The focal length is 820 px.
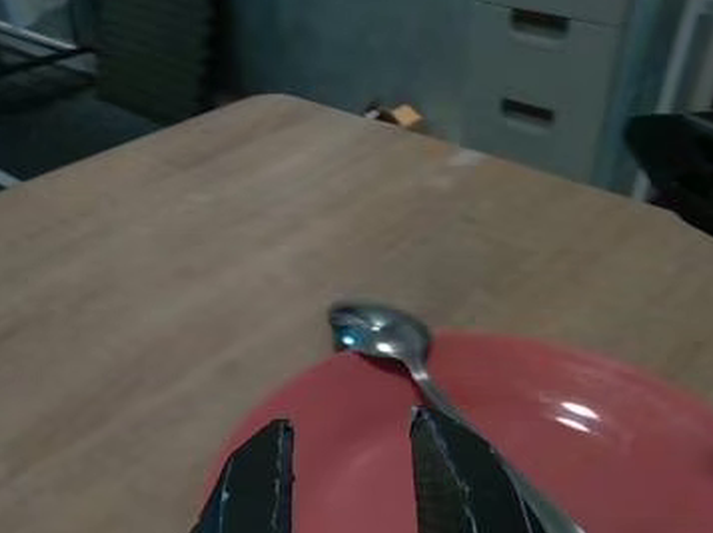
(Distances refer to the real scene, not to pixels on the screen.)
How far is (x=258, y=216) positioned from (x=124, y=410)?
19.8cm

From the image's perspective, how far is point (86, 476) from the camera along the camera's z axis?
306 millimetres

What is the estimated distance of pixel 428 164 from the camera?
23.08 inches

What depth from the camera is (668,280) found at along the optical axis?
45.6 cm

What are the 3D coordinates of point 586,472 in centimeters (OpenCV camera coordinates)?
(8.7, 7.9, 31.1)

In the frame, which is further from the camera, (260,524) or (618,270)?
(618,270)

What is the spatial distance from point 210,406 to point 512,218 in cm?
25.1

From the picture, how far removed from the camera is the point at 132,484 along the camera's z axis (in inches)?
11.94

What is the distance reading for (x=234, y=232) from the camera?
491 millimetres

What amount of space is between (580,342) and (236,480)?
0.333 m

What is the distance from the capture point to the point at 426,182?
56.0 centimetres

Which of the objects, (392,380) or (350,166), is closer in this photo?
(392,380)

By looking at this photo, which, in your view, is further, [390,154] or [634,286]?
[390,154]

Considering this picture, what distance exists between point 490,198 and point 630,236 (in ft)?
0.296

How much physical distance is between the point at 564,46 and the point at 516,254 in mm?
911

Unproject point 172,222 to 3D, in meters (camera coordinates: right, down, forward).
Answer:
(-0.116, -0.027, 0.504)

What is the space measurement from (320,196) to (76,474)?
27.8 centimetres

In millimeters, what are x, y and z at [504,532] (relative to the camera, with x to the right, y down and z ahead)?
(14, 26, 78)

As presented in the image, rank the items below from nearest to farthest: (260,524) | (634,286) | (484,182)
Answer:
(260,524)
(634,286)
(484,182)

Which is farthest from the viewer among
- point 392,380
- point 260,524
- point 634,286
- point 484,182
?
point 484,182

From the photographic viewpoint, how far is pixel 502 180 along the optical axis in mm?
565

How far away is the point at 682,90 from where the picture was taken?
53.64 inches

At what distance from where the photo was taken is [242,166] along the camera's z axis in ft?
1.904
